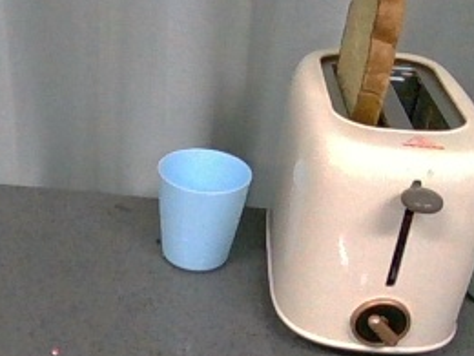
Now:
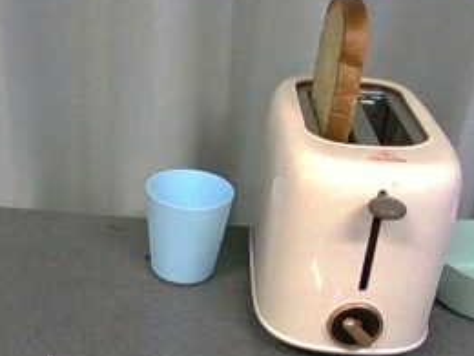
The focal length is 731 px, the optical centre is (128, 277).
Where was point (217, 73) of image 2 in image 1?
[235, 46]
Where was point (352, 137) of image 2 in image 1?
[383, 120]
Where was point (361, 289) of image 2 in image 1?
[389, 284]
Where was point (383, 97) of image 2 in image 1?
[414, 74]
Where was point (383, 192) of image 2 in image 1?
[418, 182]
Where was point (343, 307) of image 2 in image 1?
[369, 303]
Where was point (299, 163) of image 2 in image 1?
[325, 148]
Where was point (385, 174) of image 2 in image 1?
[420, 162]
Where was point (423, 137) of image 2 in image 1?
[460, 121]
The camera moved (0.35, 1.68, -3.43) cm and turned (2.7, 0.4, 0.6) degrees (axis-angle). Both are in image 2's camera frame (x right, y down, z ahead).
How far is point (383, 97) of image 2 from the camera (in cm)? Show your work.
Match in image 1: (414, 74)
Lens distortion: small
With the camera's turn undone = (414, 74) rotated by (-2.7, -0.4, -0.6) degrees = (403, 108)
Parallax in x = 403 − 383 = 20 px
Pixels from centre = 403 − 128 = 275 px
Depth = (focal length × move right − pixels from centre × move ahead) / parallax = (731 × 0.35 − 275 × (-3.43)) / 20 = (255.85 − (-943.25)) / 20 = 1199.1 / 20 = 60.0 cm
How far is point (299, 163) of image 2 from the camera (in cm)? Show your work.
Match in image 1: (325, 148)
Lens distortion: small
With the camera's turn undone = (325, 148) rotated by (-2.7, -0.4, -0.6) degrees = (317, 181)
Parallax in x = 317 − 299 = 18 px
Pixels from centre = 317 − 128 = 189 px
Depth = (focal length × move right − pixels from centre × move ahead) / parallax = (731 × 0.35 − 189 × (-3.43)) / 18 = (255.85 − (-648.27)) / 18 = 904.12 / 18 = 50.2 cm
